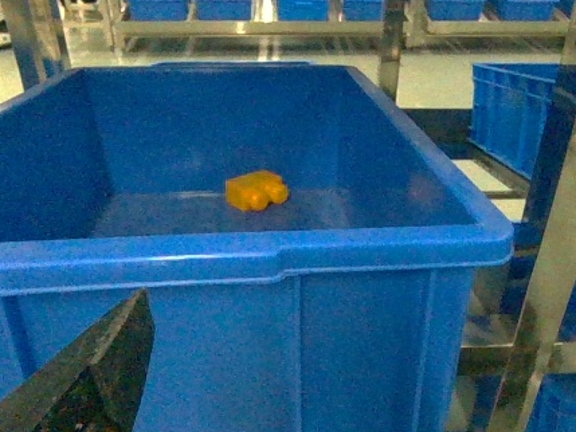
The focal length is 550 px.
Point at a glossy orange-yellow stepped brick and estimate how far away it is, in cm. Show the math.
Position in the image: (257, 189)
Edge pixels: (226, 191), (289, 191)
Size in pixels = 289 - 226 = 63 px
Actual size ≈ 7.8 cm
Depth = focal length × actual size / size in pixels = 550 × 7.8 / 63 = 68.1 cm
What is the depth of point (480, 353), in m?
0.456
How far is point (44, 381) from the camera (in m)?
0.077
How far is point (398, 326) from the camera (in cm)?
27.9
